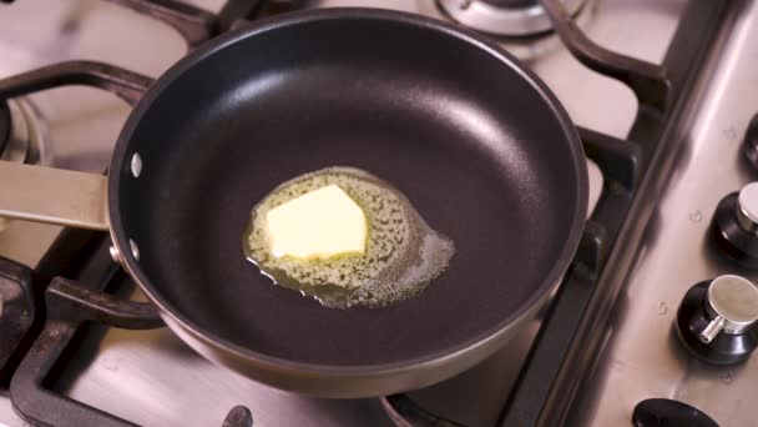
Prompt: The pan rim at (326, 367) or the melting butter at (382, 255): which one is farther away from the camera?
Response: It would be the melting butter.

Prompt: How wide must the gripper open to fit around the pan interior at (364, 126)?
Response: 22.0 cm

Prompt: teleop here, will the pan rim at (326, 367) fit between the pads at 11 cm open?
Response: no

